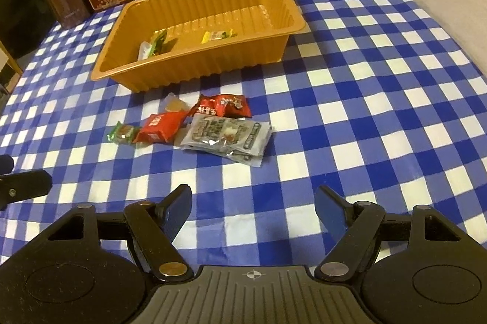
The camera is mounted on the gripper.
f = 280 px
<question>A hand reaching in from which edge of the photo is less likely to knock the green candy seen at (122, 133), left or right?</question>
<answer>right</answer>
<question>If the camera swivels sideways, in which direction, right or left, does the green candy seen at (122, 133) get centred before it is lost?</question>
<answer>left</answer>
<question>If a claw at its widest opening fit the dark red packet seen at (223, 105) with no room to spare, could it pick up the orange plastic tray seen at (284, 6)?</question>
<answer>no</answer>
